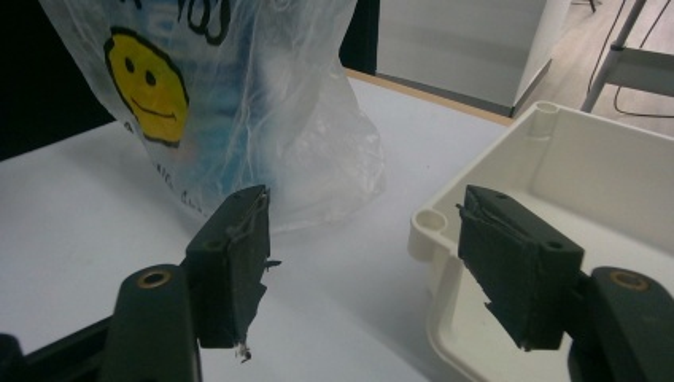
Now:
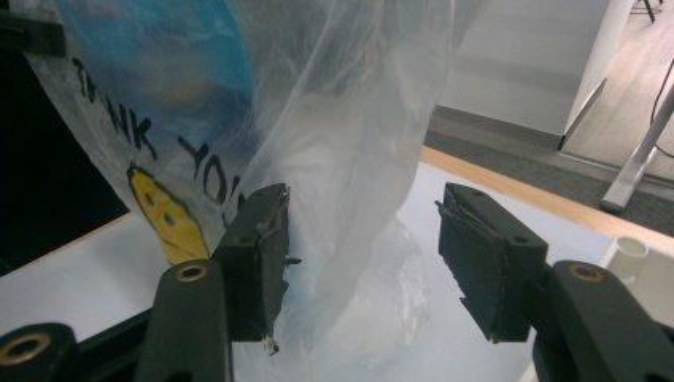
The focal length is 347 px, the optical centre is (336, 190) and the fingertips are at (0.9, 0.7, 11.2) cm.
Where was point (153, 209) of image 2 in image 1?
[132, 77]
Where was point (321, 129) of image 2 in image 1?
out of view
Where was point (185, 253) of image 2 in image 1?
[164, 118]
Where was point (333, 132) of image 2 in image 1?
out of view
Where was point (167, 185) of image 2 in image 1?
[150, 37]
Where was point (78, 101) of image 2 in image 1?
out of view
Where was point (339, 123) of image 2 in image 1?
out of view
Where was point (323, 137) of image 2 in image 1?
out of view
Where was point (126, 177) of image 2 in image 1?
[103, 55]
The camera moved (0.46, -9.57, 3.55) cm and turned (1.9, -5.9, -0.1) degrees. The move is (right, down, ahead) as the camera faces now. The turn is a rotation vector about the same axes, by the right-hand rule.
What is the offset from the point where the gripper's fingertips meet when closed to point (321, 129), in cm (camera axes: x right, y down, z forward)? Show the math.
In image 1: out of view, so can't triangulate
Estimated depth ≈ 12.3 cm
Right of the camera = (x - centre x) · depth / focal length = (321 - 336) · 12.3 / 347 = -0.5 cm
Down from the camera = (y - centre y) · depth / focal length = (129 - 190) · 12.3 / 347 = -2.2 cm
Offset = (right, down, depth) - fingertips = (-0.5, -2.2, 12.3) - (0.9, 0.7, 11.2) = (-1.4, -2.9, 1.1) cm
Is that point where the fingertips would close? no
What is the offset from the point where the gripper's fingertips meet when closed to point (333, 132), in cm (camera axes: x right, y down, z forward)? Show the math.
In image 1: out of view, so can't triangulate
Estimated depth ≈ 12.3 cm
Right of the camera = (x - centre x) · depth / focal length = (333 - 336) · 12.3 / 347 = -0.1 cm
Down from the camera = (y - centre y) · depth / focal length = (132 - 190) · 12.3 / 347 = -2.1 cm
Offset = (right, down, depth) - fingertips = (-0.1, -2.1, 12.3) - (0.9, 0.7, 11.2) = (-1.0, -2.8, 1.1) cm
Is that point where the fingertips would close? no
